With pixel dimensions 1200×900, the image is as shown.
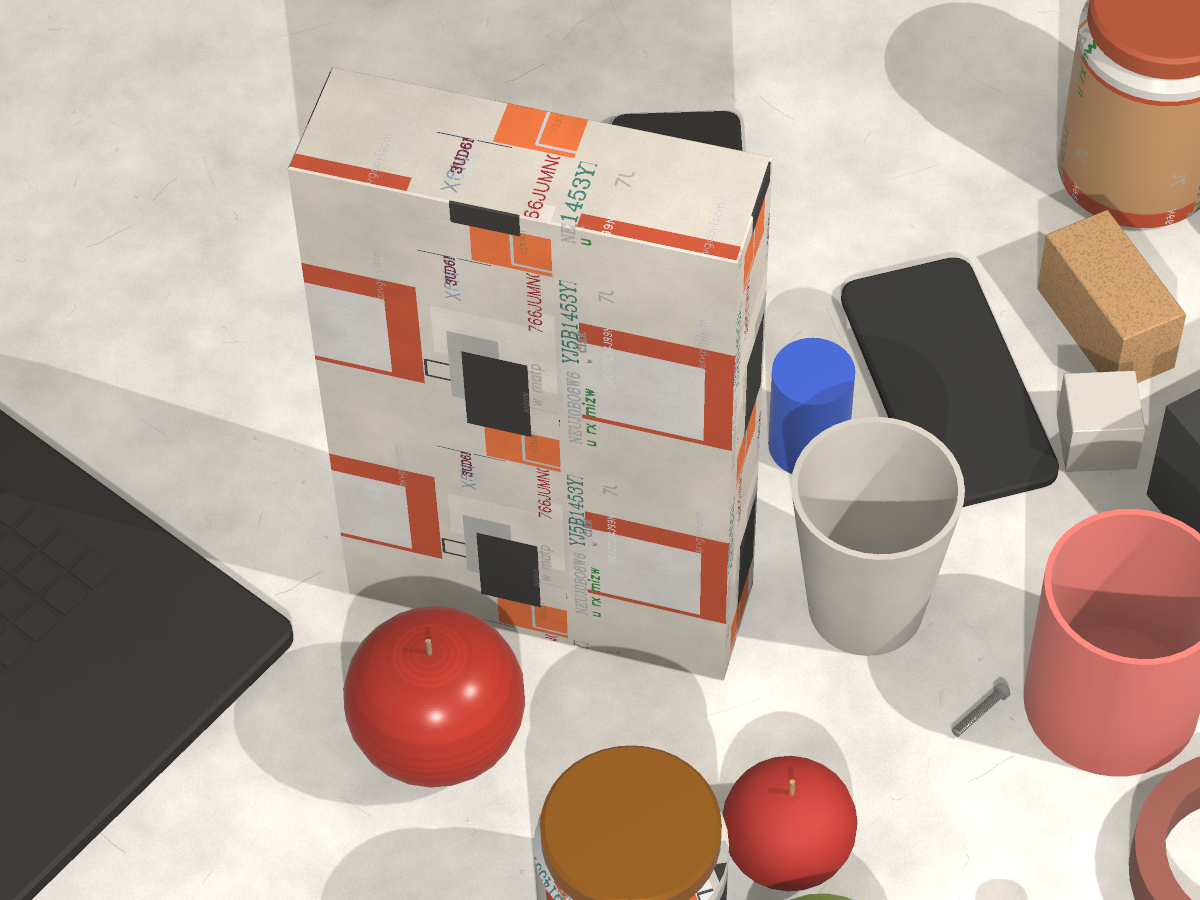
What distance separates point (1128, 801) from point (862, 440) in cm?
20.7

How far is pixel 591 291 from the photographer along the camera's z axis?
4.280ft

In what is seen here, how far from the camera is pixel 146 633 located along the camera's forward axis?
153.1cm

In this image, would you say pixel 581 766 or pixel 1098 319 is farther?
pixel 1098 319

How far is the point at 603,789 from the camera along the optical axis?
53.87 inches

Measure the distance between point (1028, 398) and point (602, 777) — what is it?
14.12 inches

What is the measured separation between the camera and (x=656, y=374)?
1.339 meters

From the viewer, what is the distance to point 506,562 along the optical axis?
149.2 cm

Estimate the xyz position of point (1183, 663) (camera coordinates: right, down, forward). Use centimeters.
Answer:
(25.7, 9.4, 141.7)

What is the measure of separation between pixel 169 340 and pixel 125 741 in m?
0.243

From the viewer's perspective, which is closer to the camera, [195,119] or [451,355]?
[451,355]

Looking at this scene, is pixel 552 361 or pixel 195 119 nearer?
pixel 552 361

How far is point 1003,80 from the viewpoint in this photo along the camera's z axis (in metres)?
1.739

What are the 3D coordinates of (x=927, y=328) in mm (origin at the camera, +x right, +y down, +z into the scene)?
(167, -62, 1633)

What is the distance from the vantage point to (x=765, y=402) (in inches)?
63.71

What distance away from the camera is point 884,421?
4.872ft

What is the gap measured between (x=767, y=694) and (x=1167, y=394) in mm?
270
